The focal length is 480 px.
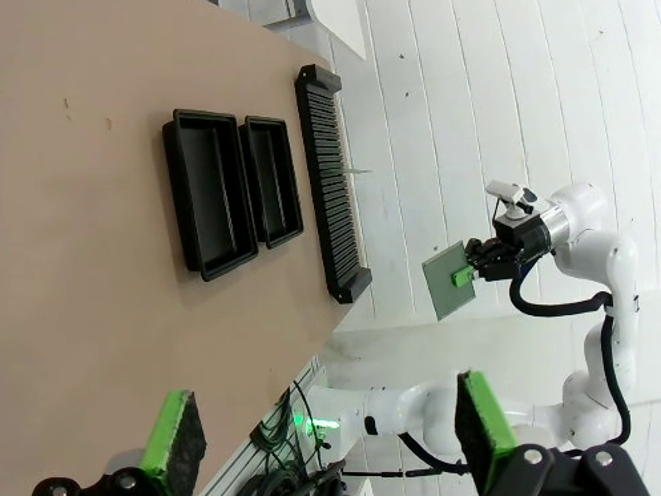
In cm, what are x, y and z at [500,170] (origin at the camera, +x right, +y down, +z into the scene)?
(72.9, -33.1, 196.2)

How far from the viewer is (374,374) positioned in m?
2.21

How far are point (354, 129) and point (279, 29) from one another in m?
0.79

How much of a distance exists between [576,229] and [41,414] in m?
0.83

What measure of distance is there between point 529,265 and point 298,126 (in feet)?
1.61

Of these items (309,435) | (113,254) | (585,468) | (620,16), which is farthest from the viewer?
(620,16)

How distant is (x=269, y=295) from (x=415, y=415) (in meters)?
0.55

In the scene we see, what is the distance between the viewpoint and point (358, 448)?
2302mm

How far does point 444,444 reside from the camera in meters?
0.97

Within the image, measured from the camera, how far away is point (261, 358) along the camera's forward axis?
66.3 centimetres

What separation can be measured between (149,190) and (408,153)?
1712 mm

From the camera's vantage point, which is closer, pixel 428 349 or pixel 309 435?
pixel 309 435

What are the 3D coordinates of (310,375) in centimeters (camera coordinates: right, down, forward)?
(-5.0, 31.7, 117.0)

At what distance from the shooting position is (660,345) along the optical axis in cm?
176.2

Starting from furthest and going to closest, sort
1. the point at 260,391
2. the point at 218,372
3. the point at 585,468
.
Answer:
the point at 260,391
the point at 218,372
the point at 585,468

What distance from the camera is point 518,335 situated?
6.474 feet

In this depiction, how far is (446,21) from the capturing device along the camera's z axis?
1.91m

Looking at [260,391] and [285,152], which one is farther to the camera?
[285,152]

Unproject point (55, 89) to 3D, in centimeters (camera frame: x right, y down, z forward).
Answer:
(-23.9, -13.6, 35.4)

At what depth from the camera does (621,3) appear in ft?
5.44

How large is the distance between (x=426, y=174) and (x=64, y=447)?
6.249 ft

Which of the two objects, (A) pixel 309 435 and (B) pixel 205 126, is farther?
(A) pixel 309 435

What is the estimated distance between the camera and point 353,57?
2052mm
